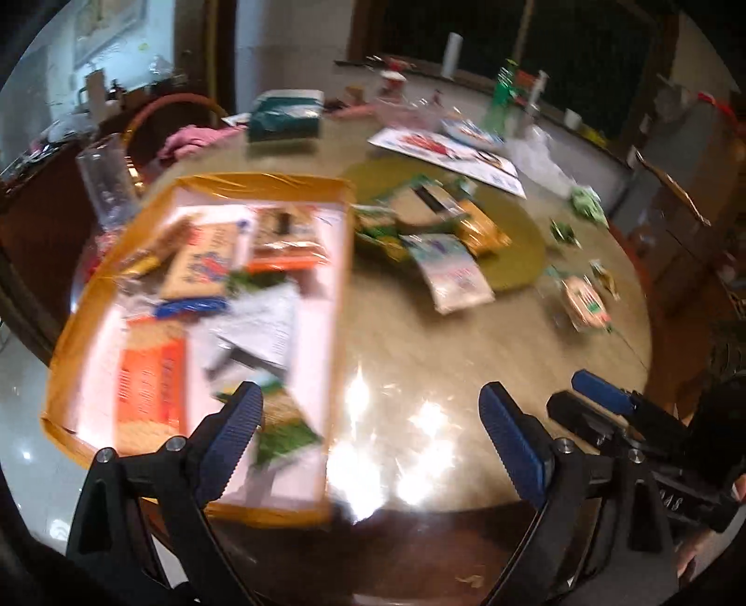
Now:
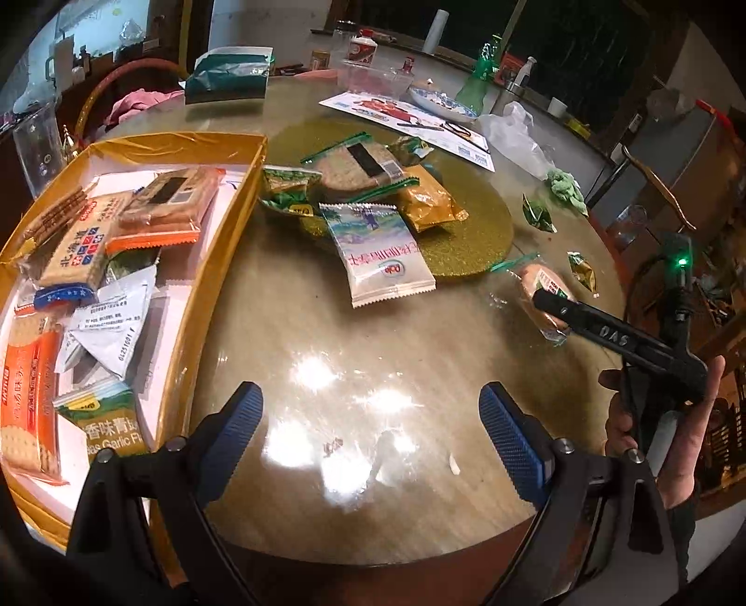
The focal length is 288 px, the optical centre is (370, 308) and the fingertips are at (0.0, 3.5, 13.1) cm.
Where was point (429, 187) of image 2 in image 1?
[478, 218]
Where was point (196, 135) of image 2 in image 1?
[287, 177]
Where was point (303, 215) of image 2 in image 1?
[390, 245]
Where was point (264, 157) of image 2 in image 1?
[352, 198]
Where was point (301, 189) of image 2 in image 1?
[387, 225]
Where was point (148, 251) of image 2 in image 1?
[280, 272]
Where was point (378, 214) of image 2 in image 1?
[445, 242]
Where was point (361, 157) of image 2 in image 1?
[424, 197]
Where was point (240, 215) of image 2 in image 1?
[348, 245]
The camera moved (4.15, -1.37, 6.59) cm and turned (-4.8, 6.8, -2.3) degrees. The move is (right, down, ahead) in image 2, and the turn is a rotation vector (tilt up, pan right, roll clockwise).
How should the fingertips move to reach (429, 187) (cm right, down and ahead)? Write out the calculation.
Match in image 1: (478, 218)
Lens distortion: too large to triangulate
Depth ≈ 24.9 cm
Right of the camera ≈ 5.6 cm
Down from the camera ≈ -11.4 cm
Offset = (right, down, depth) − fingertips = (5.6, -11.4, 24.9) − (0.0, 3.5, 13.1) = (5.6, -14.9, 11.8) cm
Between the fingers? no
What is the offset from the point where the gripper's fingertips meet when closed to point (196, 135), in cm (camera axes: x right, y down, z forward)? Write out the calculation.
Match in image 1: (287, 177)
Lens distortion: too large to triangulate
Depth ≈ 19.2 cm
Right of the camera ≈ -15.9 cm
Down from the camera ≈ -15.9 cm
Offset = (right, down, depth) − fingertips = (-15.9, -15.9, 19.2) − (0.0, 3.5, 13.1) = (-15.9, -19.4, 6.1) cm
Between the fingers? no
